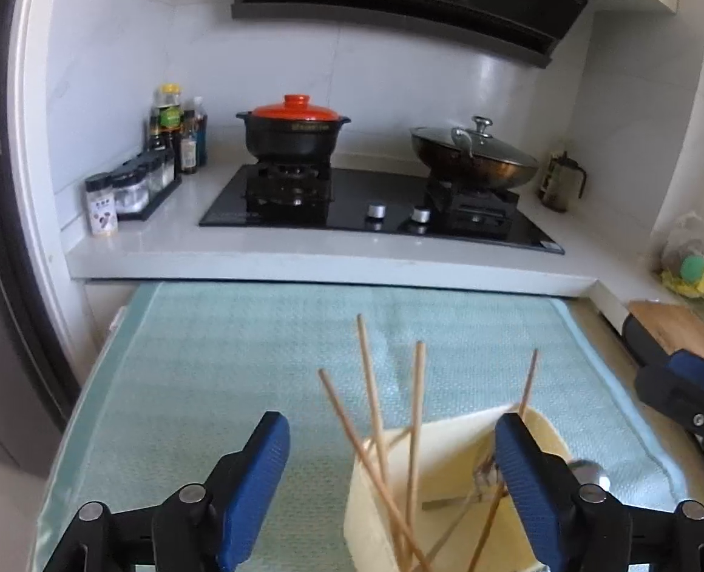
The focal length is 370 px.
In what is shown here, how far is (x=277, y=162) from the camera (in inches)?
30.39

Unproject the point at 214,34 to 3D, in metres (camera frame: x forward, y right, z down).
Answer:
(0.842, -0.406, -0.721)

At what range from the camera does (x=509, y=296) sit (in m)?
0.65

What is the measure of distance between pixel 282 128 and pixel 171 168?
32.0 cm

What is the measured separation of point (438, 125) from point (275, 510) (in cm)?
107.9

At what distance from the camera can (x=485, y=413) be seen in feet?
0.88

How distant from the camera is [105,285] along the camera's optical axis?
59.1cm

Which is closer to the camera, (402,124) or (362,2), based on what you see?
(362,2)

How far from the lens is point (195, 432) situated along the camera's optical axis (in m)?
0.36

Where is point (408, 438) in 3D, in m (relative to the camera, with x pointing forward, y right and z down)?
(0.248, 0.039, 0.108)

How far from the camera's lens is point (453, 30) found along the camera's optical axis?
2.666ft

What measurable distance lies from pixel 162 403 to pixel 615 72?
1328 millimetres

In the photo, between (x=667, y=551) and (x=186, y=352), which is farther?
(x=186, y=352)

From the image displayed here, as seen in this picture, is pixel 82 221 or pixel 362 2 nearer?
pixel 82 221

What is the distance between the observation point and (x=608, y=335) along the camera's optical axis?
1.963 ft

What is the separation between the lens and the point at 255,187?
0.77 meters

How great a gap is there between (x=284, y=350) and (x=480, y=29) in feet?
3.16

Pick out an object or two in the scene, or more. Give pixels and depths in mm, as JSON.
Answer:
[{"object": "pale green mat", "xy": [199, 358], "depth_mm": 456}, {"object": "cream bin", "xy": [387, 546], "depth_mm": 177}]
